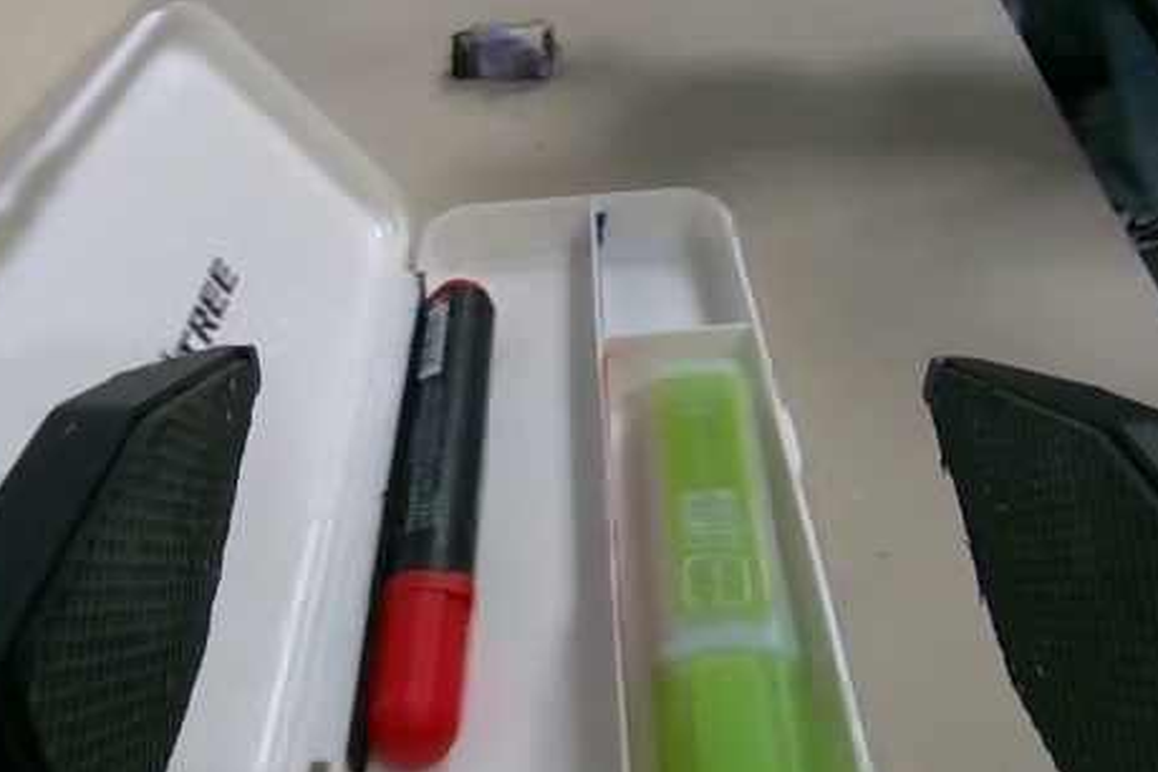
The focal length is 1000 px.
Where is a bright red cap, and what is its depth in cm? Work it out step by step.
Location: (420, 672)
Edge pixels: (408, 769), (430, 571)
Apparent size = √((430 − 408)² + (769 − 571)²) = 199 px
True size ≈ 3.4 cm
Distance from the camera = focal length × true size ÷ apparent size = 1000 × 3.4 ÷ 199 = 17.1 cm
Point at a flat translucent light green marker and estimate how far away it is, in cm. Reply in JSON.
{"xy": [725, 631], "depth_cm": 17.2}
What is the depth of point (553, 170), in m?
0.33
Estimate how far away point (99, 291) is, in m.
0.18
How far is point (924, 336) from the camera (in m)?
0.25
